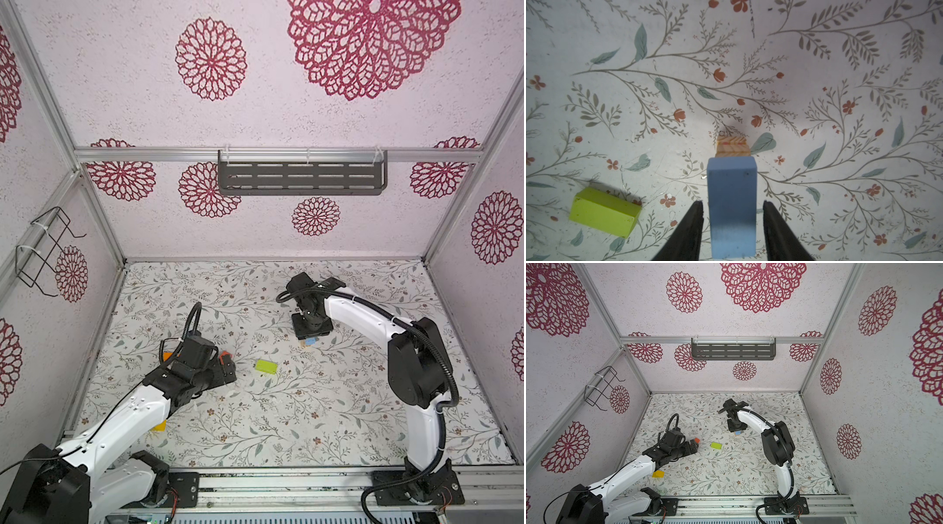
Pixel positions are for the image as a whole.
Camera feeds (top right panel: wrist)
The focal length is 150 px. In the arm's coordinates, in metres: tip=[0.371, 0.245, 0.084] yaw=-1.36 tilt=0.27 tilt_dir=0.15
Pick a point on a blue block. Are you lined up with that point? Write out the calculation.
Blue block: pixel (732, 180)
Going straight down, the gripper lands at: (731, 210)
Gap right in the picture ≈ 0.000 m
Gap up in the picture ≈ 0.025 m
Picture right, in the arm's axes = (cos(yaw), sin(yaw)) = (cos(-1.36), sin(-1.36)) = (0.209, -0.978)
Picture up, in the arm's axes = (-sin(yaw), cos(yaw)) = (0.978, 0.209)
Move = gap right × picture right + gap up × picture up = 0.000 × (0.209, -0.978) + 0.025 × (0.978, 0.209) = (0.024, 0.005) m
Target = tip + move = (0.371, 0.245) + (0.024, 0.005) = (0.395, 0.250) m
Length of the move = √(0.024² + 0.005²) = 0.025 m
Lined up (within 0.02 m)? 0.025 ≥ 0.02, so no
